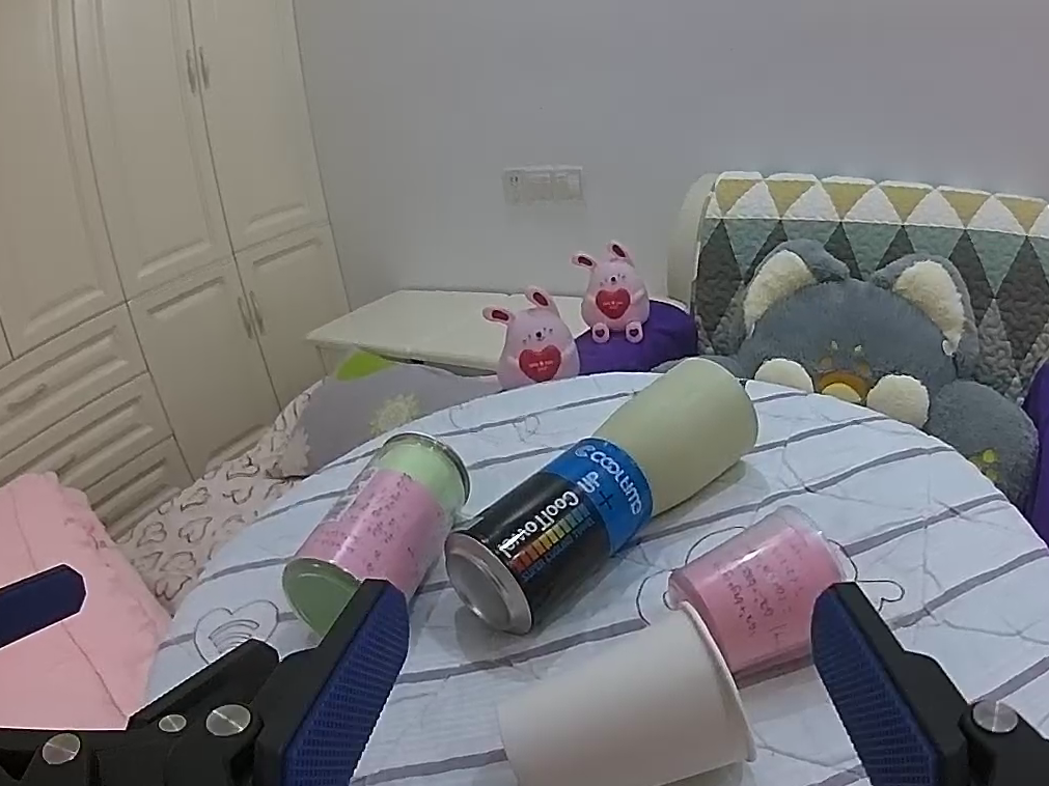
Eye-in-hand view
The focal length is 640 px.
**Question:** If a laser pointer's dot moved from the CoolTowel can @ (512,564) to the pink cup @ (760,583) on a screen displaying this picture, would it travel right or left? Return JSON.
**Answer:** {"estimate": "right"}

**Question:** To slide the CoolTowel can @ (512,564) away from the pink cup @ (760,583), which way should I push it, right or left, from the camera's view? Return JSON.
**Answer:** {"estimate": "left"}

